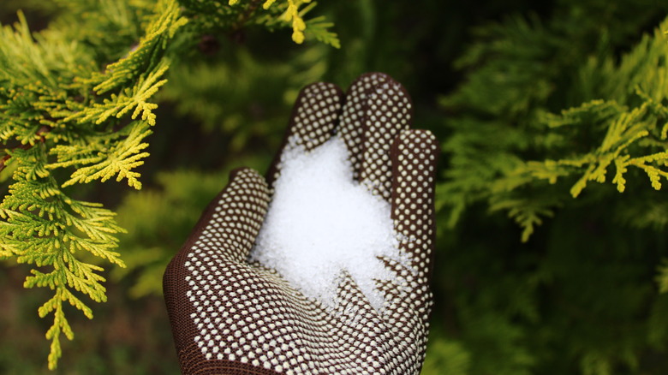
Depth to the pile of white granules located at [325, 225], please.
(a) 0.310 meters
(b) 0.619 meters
a

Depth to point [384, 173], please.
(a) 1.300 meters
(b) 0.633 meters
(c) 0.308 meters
c

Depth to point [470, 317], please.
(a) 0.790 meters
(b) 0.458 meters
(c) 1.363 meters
b

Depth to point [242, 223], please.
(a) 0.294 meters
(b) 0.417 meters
a

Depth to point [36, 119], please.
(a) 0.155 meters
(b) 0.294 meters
b

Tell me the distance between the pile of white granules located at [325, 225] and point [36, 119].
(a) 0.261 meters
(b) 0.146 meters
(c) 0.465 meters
b

